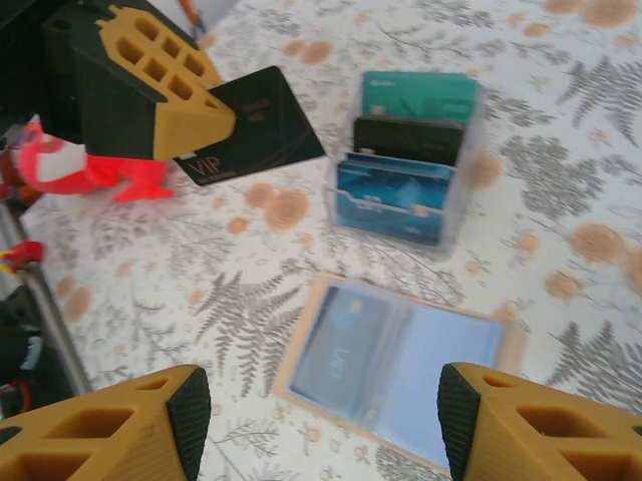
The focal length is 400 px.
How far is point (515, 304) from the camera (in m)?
0.272
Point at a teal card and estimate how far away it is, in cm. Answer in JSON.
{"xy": [420, 95], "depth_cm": 30.6}
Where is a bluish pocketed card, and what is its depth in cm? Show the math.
Position in the image: (346, 346)
Edge pixels: (320, 405), (364, 293)
Size in the image = sqrt((364 - 320)^2 + (405 - 293)^2) = 120 px
Actual size: about 8.8 cm
Depth = focal length * actual size / size in the image = 400 * 8.8 / 120 = 29.3 cm
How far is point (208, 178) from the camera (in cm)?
22.7
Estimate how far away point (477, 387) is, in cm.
7.6
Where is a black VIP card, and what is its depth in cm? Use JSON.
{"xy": [256, 124], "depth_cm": 19.3}
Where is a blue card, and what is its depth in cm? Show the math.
Position in the image: (391, 195)
Edge pixels: (336, 194), (440, 211)
Size in the image = sqrt((440 - 336)^2 + (211 - 194)^2) = 105 px
Actual size: about 8.5 cm
Depth = focal length * actual size / size in the image = 400 * 8.5 / 105 = 32.4 cm
